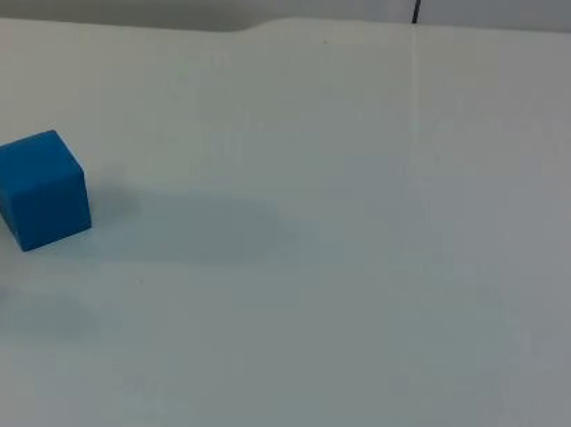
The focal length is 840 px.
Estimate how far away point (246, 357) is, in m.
0.490
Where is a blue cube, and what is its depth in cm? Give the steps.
Pixel: (37, 178)
Opposite edges: (23, 139), (57, 240)
Apparent size = √((57 - 23)² + (240 - 139)²) = 107 px
Actual size ≈ 6.7 cm
Depth = focal length · actual size / apparent size = 840 · 6.7 / 107 = 52.6 cm
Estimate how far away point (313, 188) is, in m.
0.589
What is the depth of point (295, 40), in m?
0.713
